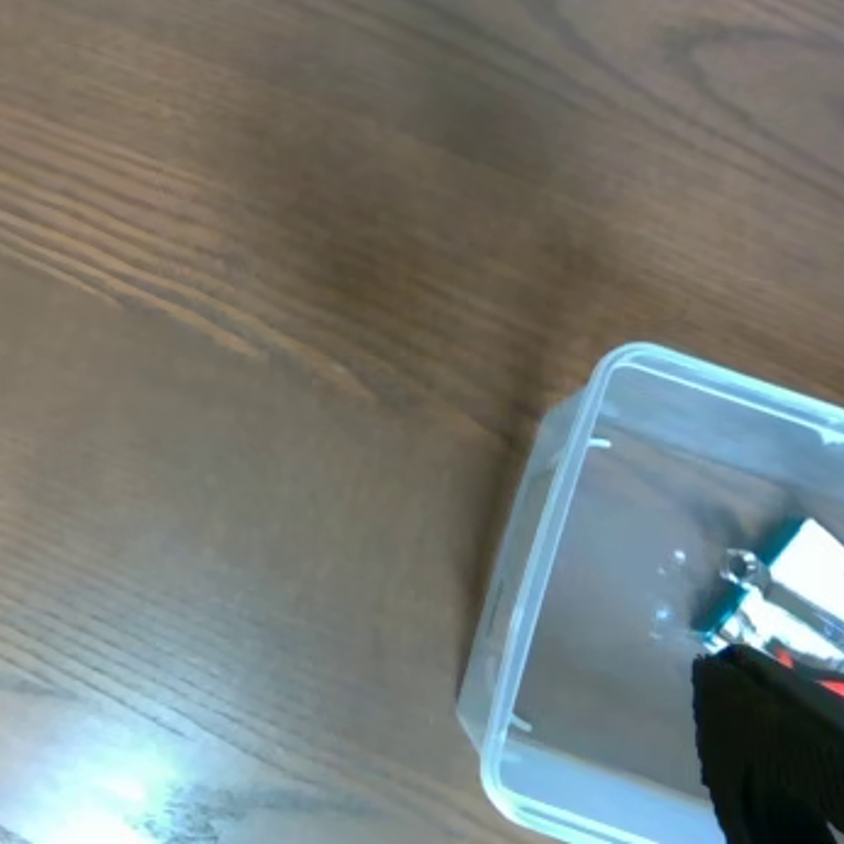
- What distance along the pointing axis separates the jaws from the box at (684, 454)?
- Approx. 277 mm
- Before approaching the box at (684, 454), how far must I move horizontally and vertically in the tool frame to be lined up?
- Right: 184 mm, down: 125 mm
